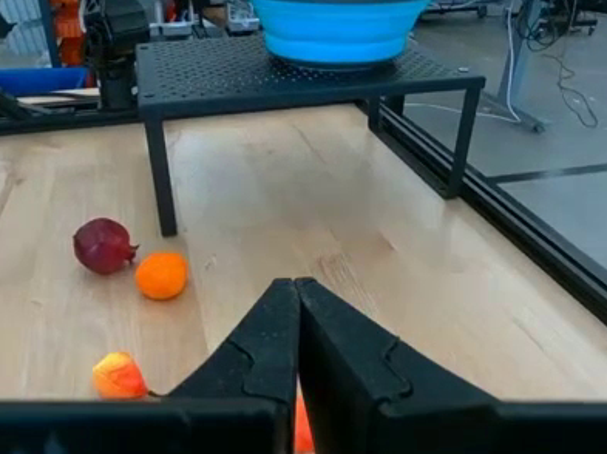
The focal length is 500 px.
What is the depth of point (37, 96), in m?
0.829
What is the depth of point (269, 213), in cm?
52.2
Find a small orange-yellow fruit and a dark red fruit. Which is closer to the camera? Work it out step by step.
Small orange-yellow fruit: pixel (119, 380), depth: about 31.9 cm
Dark red fruit: pixel (105, 249), depth: about 42.3 cm
Compare the depths: 31.9 < 42.3
Answer: small orange-yellow fruit
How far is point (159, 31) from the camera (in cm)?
217.8
